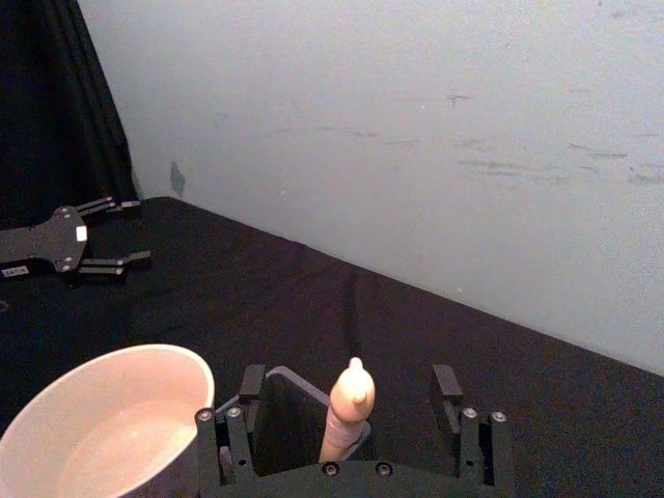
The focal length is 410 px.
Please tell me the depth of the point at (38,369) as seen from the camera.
Roughly 41.8 centimeters
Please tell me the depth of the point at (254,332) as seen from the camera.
Roughly 44.3 centimeters
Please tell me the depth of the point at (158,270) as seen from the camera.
Roughly 59.2 centimeters
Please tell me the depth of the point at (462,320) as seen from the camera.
Roughly 43.2 centimeters
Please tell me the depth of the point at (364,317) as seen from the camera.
Roughly 44.8 centimeters
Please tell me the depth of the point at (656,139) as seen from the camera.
Roughly 29.2 centimeters
